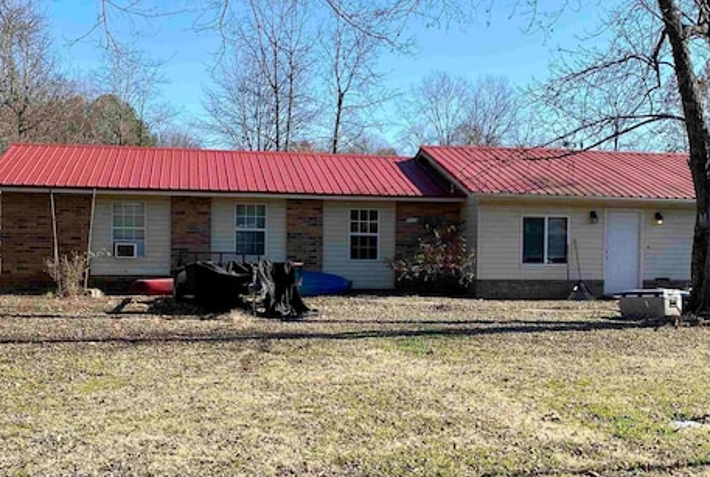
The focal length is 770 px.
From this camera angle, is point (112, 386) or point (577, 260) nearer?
point (112, 386)

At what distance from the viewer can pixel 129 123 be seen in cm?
3865

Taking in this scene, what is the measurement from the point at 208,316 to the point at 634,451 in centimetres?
917

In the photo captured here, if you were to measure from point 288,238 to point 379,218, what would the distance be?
2383mm

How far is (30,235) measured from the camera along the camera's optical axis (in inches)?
712

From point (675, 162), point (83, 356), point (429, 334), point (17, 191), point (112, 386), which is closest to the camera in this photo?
point (112, 386)

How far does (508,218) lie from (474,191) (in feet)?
4.31

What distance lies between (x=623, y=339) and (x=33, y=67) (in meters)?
25.4

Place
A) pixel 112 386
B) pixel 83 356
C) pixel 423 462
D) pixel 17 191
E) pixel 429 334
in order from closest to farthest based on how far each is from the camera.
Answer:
pixel 423 462 → pixel 112 386 → pixel 83 356 → pixel 429 334 → pixel 17 191

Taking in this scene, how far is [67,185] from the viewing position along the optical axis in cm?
1771

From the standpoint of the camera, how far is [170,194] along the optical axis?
18.2 m

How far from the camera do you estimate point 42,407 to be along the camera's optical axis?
693 cm

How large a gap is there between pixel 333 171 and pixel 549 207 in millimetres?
5743

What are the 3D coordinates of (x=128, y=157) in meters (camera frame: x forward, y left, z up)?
(20.47, 5.99, 2.14)

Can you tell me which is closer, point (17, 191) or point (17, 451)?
point (17, 451)

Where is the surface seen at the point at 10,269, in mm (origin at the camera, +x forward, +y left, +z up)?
(18068, 7957, -709)

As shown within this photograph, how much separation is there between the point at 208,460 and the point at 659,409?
4.15 metres

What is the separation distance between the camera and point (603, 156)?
74.4 feet

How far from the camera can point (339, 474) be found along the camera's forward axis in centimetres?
518

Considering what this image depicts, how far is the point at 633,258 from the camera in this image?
1943 centimetres

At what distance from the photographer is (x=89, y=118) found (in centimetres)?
3647

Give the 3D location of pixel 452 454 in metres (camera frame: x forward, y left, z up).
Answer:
(5.60, -0.71, -1.56)

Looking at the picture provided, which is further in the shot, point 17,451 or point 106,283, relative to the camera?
point 106,283
